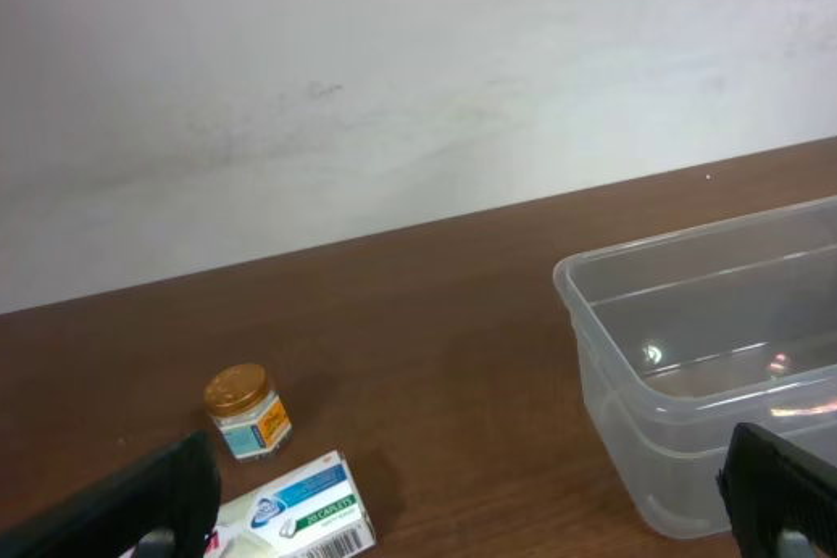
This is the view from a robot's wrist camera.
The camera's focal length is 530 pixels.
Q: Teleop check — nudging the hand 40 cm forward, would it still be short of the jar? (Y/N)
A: N
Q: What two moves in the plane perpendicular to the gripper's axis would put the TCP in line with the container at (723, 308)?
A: To line the gripper up with the container at (723, 308) in its own frame, it should move 15.8 cm right and 9.8 cm down.
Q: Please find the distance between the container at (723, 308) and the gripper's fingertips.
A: The fingertips are 28.7 cm from the container at (723, 308).
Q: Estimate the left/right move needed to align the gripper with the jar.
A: Should be 14.0 cm left.
